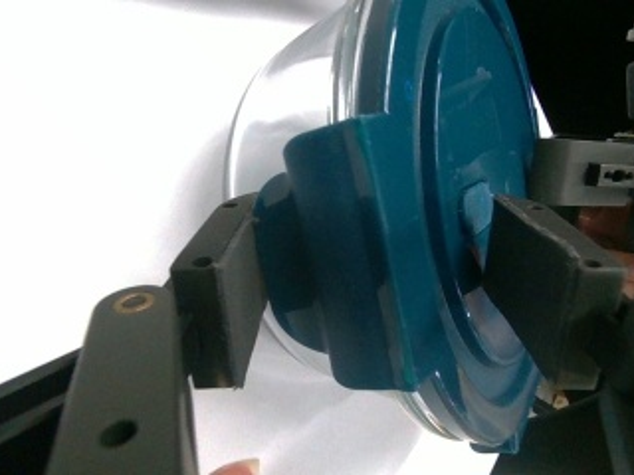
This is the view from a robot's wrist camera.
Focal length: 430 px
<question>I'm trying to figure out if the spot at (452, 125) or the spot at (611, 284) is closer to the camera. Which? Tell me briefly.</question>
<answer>The spot at (611, 284) is closest.</answer>
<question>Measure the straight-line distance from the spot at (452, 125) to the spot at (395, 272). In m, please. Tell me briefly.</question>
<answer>It's about 0.043 m.</answer>
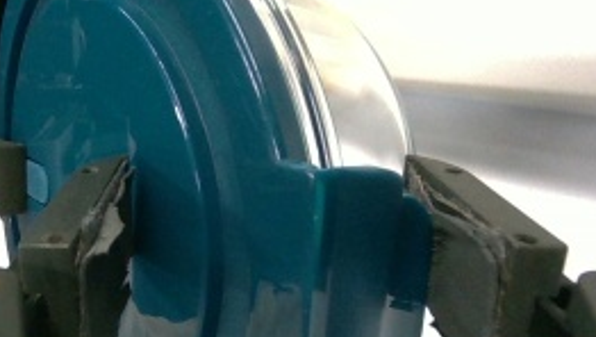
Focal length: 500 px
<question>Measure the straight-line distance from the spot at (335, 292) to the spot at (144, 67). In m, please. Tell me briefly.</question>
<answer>It's about 0.054 m.</answer>
